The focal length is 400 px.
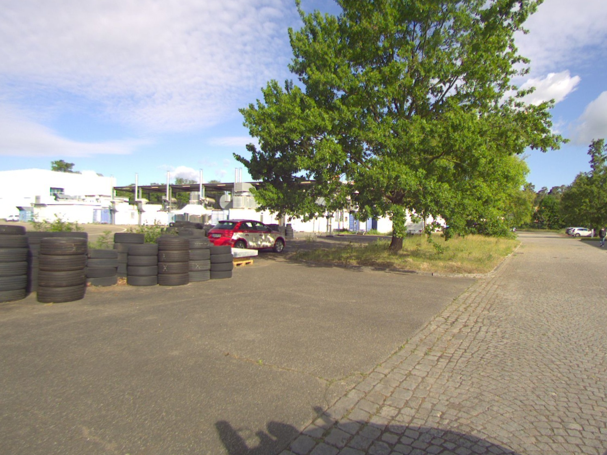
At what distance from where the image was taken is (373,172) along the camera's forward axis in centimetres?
1101

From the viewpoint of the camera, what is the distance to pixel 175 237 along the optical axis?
10.2m

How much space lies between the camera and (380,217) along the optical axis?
36.4ft

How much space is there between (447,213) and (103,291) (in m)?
8.42

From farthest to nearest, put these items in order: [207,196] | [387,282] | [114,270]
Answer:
[207,196]
[387,282]
[114,270]

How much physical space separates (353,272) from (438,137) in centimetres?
467

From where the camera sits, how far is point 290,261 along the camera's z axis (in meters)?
14.8

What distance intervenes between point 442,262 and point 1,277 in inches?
446

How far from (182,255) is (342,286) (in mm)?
3645

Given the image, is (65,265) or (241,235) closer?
(65,265)

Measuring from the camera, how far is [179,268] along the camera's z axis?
9.10 meters

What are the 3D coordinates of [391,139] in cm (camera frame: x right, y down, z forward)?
(262, -253, 1188)

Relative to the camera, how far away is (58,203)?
80.3m

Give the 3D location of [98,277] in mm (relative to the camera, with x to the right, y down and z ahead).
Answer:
(-4303, 1003, 8664)

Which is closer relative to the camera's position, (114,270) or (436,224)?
(114,270)

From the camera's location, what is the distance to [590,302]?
7.78m

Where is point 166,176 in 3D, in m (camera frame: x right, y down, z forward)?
(-23.25, -8.42, 69.72)

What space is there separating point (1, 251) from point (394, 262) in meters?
10.3

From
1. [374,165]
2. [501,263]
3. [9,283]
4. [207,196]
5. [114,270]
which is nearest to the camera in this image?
[9,283]

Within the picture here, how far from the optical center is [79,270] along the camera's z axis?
827 cm

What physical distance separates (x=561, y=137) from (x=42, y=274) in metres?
13.5

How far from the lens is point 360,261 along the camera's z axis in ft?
45.1

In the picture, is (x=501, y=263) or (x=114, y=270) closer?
(x=114, y=270)
